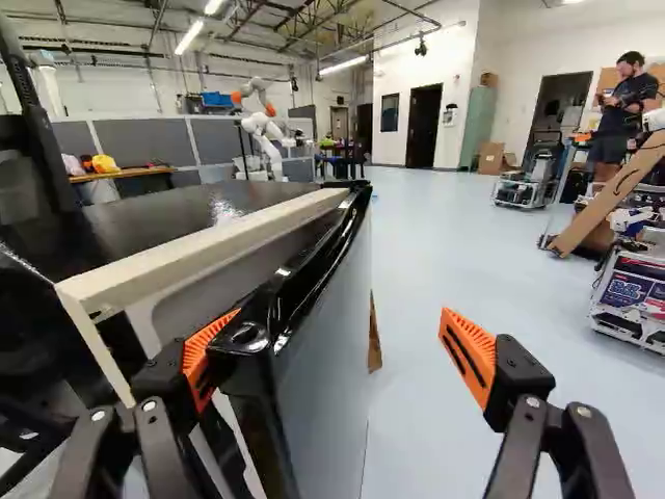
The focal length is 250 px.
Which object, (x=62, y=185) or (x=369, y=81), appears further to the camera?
(x=369, y=81)

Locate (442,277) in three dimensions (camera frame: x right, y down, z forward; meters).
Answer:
(0.689, 0.118, 1.731)

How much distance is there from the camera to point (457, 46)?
216.76 inches

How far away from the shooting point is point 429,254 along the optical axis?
6.773ft

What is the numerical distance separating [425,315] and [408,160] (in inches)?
277.36

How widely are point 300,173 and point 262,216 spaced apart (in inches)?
151.34

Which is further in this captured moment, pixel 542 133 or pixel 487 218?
pixel 542 133

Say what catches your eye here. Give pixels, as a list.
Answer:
- fridge door (330, 364)

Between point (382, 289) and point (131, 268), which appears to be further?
point (382, 289)

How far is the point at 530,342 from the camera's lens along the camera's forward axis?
115.4cm

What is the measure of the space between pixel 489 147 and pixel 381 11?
4388 millimetres

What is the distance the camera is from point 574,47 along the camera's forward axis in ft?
15.142

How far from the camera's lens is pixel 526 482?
76 mm

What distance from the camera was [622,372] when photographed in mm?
1002

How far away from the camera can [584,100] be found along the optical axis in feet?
16.003

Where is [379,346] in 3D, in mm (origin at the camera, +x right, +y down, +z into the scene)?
(155, 368, 1054)

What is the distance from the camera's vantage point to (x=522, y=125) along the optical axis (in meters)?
5.659

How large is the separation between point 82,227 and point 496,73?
311.71 inches
